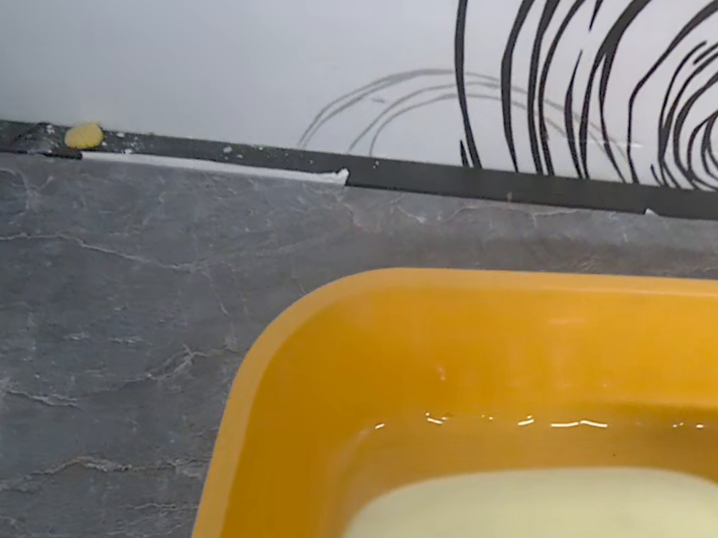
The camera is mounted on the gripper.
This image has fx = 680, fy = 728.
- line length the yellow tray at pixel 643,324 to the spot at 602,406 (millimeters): 48
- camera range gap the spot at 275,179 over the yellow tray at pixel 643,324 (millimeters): 143
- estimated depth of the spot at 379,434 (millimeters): 277
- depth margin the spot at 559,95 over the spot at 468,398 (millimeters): 90
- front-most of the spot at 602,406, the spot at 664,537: spot at 664,537
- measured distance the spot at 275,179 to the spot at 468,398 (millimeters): 160
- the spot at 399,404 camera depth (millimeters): 274
